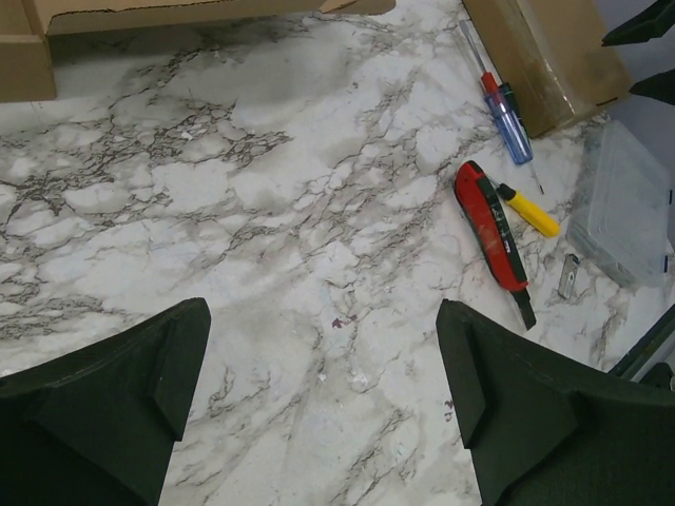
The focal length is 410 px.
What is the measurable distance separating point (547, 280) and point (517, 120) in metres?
0.199

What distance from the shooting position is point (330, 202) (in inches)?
14.85

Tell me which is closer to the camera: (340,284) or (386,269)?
(340,284)

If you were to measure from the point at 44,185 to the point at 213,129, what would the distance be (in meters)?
0.129

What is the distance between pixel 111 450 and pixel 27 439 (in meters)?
0.026

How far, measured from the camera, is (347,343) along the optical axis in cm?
35.3

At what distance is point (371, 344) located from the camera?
14.28 inches

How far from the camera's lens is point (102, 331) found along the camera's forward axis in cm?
27.3

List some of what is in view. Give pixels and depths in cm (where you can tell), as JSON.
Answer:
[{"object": "yellow-handled screwdriver", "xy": [529, 211], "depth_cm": 48.3}, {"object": "clear plastic case", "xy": [622, 206]}]

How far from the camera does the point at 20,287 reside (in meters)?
0.259

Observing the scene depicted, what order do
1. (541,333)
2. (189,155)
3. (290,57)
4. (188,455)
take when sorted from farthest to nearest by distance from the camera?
(541,333) → (290,57) → (189,155) → (188,455)

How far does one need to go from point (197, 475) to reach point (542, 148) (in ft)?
1.777

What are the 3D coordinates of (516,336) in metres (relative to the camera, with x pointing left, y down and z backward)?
(-0.045, 0.020, -0.105)

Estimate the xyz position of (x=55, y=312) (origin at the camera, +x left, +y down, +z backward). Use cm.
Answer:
(18.4, 3.5, -26.4)

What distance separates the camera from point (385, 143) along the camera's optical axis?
42.4 centimetres

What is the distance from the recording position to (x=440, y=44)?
50.2 centimetres

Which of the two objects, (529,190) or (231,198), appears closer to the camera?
(231,198)

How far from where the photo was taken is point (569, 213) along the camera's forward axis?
540mm
